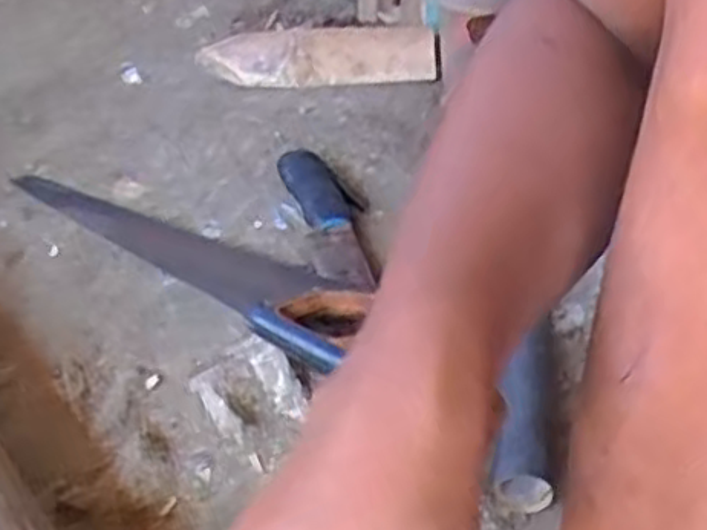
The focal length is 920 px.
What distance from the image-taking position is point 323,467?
22.3 centimetres

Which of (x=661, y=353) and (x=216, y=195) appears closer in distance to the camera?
(x=661, y=353)

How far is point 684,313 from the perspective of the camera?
0.815 ft

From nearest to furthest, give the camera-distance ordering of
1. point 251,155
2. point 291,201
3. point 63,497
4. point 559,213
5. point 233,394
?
point 559,213, point 63,497, point 233,394, point 291,201, point 251,155

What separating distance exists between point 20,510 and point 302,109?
66.5 centimetres

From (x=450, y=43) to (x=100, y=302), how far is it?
544mm

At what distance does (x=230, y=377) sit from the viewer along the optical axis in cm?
71.5

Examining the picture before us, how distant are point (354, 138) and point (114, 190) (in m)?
0.269

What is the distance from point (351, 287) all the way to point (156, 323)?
0.564ft

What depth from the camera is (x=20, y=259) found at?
873 mm

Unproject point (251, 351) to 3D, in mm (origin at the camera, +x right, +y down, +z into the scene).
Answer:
(-81, 70, 741)

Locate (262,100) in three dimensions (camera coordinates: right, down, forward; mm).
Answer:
(-107, -195, 1122)

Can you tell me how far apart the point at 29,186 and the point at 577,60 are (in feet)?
2.507

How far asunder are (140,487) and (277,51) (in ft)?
2.172

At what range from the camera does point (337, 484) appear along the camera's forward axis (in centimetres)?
21.6

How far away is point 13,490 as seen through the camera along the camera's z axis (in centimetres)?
55.7

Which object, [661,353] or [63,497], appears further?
[63,497]

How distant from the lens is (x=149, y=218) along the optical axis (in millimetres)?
928

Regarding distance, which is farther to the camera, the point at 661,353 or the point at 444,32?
the point at 444,32

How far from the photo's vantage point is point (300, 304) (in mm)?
755

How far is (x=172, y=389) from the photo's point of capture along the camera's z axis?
2.390 ft

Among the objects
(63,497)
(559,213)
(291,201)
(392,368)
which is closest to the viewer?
(392,368)

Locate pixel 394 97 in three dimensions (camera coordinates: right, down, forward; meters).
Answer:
(0.049, -0.198, 1.111)
